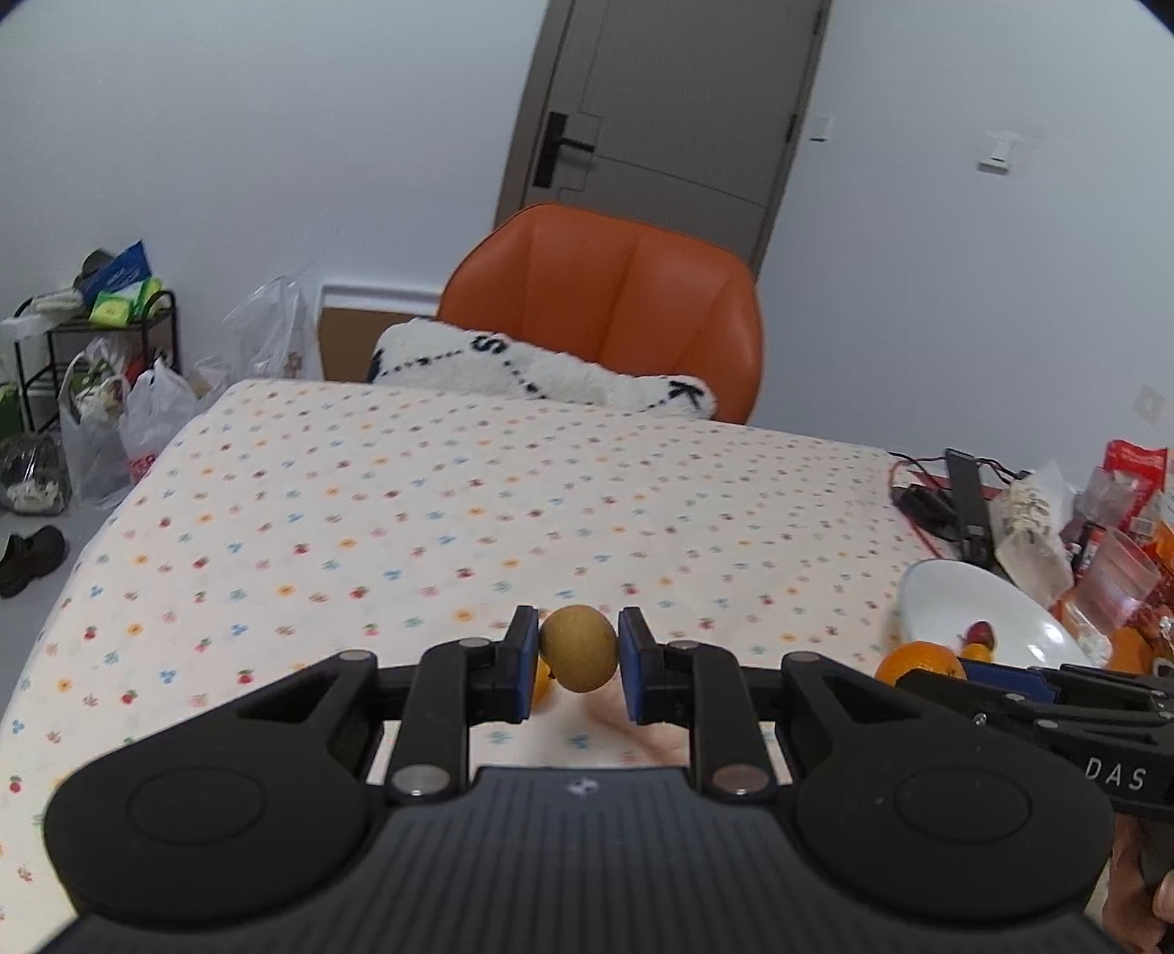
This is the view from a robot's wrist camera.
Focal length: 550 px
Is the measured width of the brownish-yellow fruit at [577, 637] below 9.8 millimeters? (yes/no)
No

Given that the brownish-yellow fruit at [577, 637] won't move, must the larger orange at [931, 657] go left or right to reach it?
left

